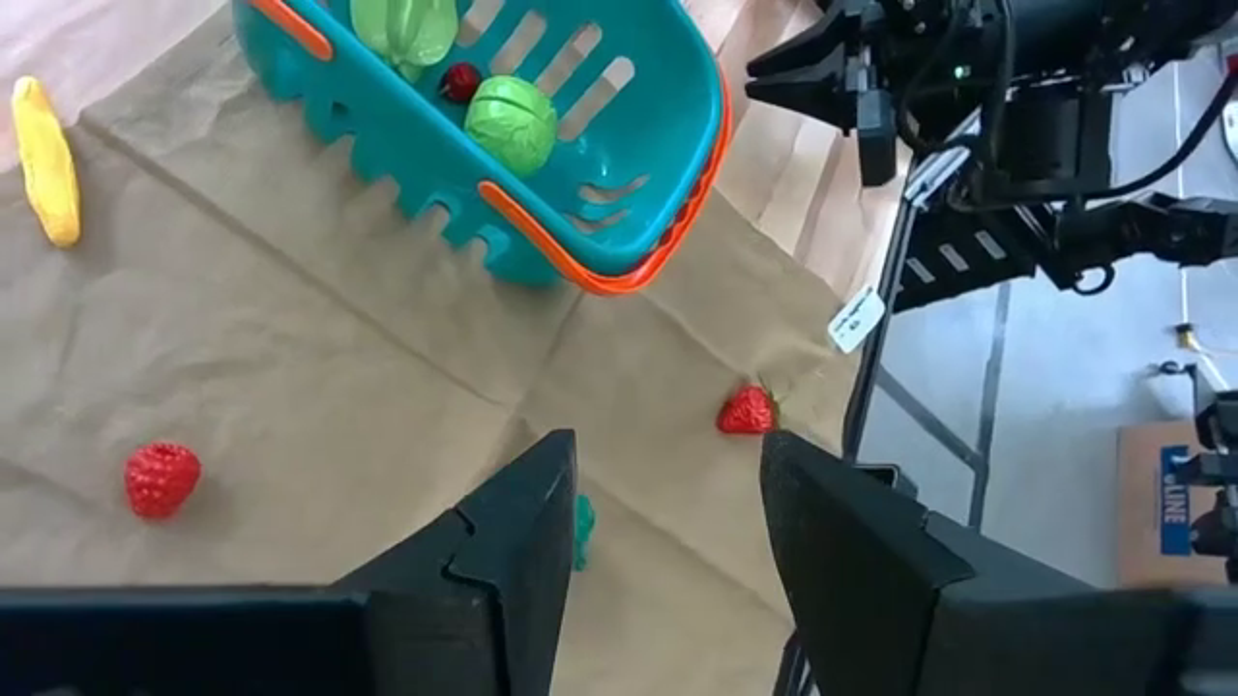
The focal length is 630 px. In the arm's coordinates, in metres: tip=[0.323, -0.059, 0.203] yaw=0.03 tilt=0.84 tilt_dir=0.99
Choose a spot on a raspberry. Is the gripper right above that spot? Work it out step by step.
Raspberry: pixel (163, 480)
Spot straight below the gripper: (391, 515)
Offset right in the picture ~ -0.086 m
Offset up in the picture ~ 0.009 m
Picture right, in the arm's axes = (cos(yaw), sin(yaw)) = (cos(0.03), sin(0.03)) = (1.000, 0.030)
Picture up, in the arm's axes = (-sin(yaw), cos(yaw)) = (-0.030, 1.000)
Move = offset right * picture right + offset up * picture up = -0.086 * (1.000, 0.030) + 0.009 * (-0.030, 1.000) = (-0.086, 0.006) m
New position = tip + move = (0.323, -0.059) + (-0.086, 0.006) = (0.237, -0.053) m
Length of the move = sqrt((-0.086)**2 + 0.006**2) = 0.086 m
Lined up (within 0.02 m)? 0.086 >= 0.02, so no
